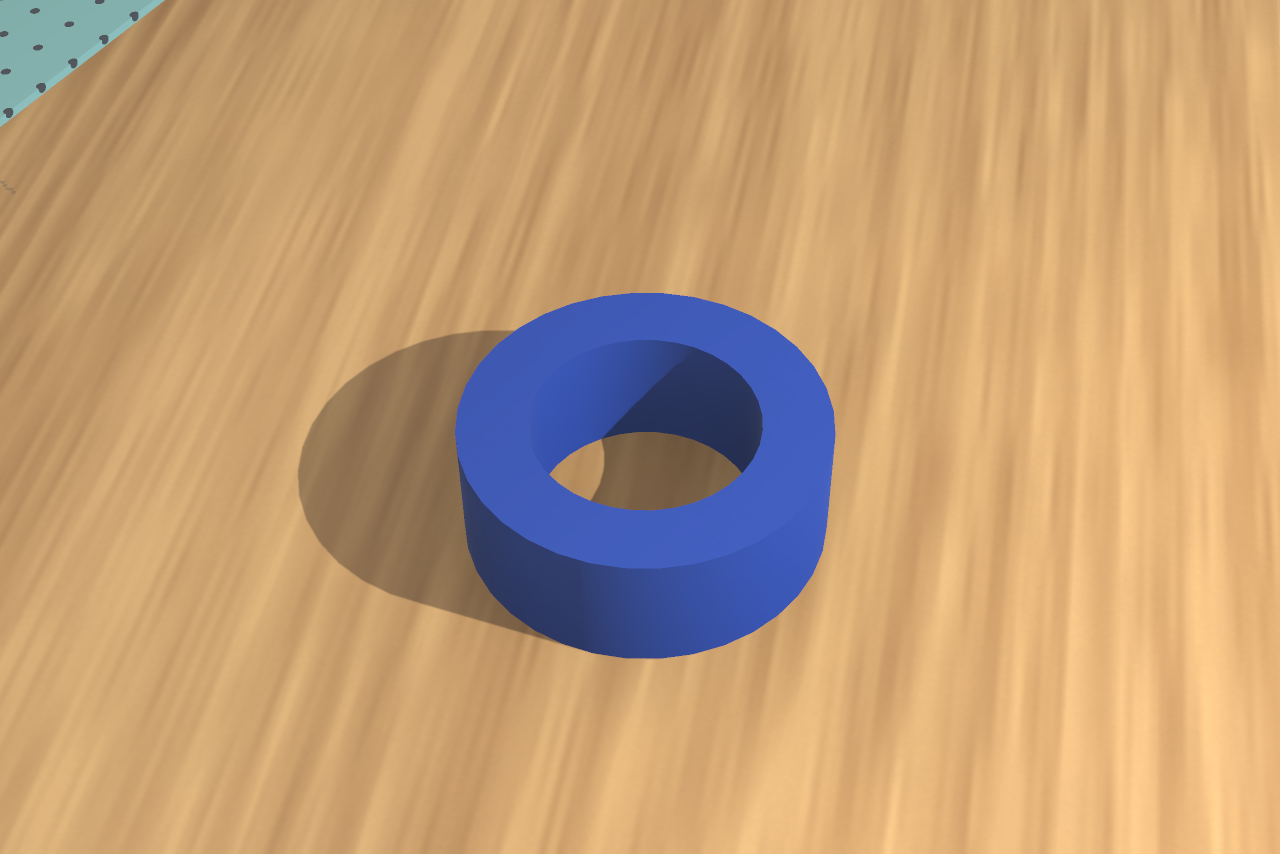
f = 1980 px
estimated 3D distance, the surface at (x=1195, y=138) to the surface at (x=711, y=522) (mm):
136
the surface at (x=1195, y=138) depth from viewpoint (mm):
341
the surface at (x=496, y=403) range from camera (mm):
272
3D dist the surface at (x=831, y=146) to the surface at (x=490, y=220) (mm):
61
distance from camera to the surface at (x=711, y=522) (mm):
257
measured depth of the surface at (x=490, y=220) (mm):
328
